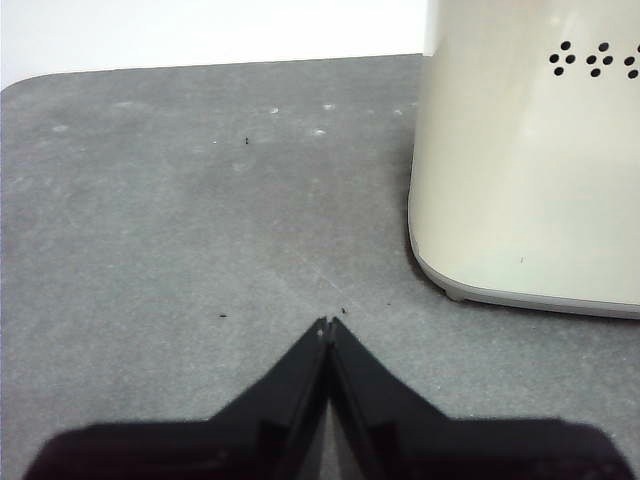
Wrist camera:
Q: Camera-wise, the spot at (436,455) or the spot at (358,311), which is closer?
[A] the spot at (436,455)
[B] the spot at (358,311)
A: A
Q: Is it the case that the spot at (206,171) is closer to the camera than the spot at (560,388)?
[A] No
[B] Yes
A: A
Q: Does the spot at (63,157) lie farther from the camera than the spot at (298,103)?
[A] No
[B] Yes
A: A
